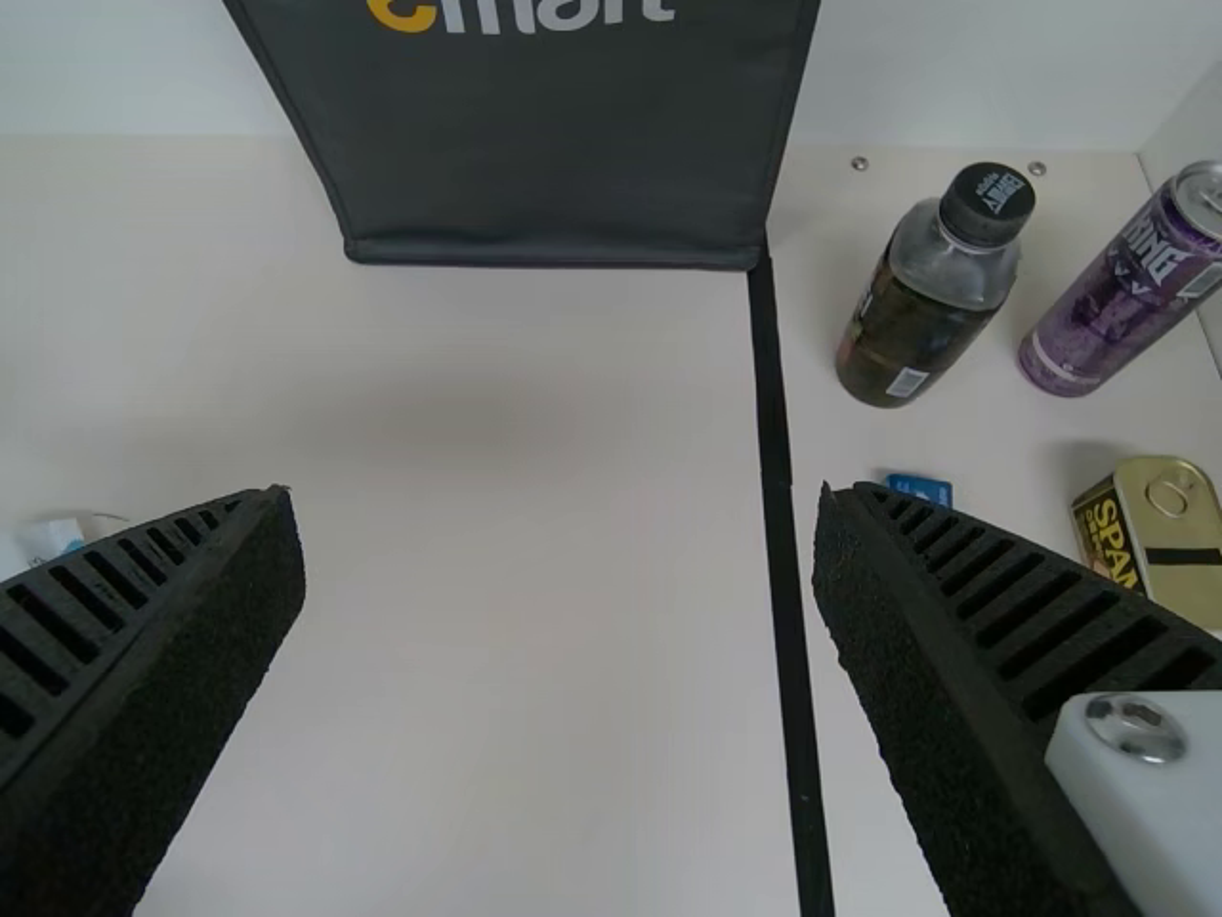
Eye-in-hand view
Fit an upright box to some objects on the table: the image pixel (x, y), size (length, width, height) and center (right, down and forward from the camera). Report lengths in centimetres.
- plastic bottle: [949, 264]; [6.3, 5.2, 16.7]; [17.6, -8.4, 42.9] cm

